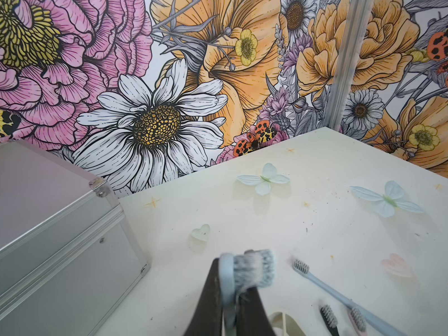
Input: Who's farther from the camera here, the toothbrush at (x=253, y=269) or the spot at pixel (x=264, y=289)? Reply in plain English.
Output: My answer is the spot at pixel (x=264, y=289).
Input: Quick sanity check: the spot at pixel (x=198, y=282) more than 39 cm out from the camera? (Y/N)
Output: N
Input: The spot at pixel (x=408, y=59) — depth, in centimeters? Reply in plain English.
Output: Roughly 43.5 cm.
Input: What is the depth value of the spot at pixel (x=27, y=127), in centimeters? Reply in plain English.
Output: Looks like 31.8 cm.
